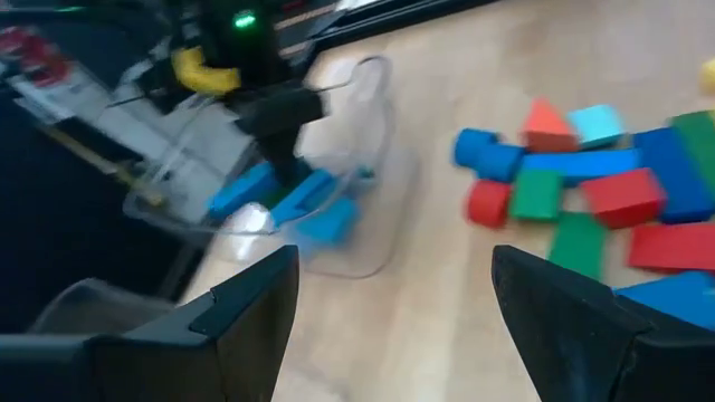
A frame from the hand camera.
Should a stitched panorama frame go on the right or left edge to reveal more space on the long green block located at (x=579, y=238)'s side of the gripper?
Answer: Right.
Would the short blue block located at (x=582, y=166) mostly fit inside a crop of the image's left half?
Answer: No.
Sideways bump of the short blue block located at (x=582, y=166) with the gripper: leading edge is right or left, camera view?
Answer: Right.
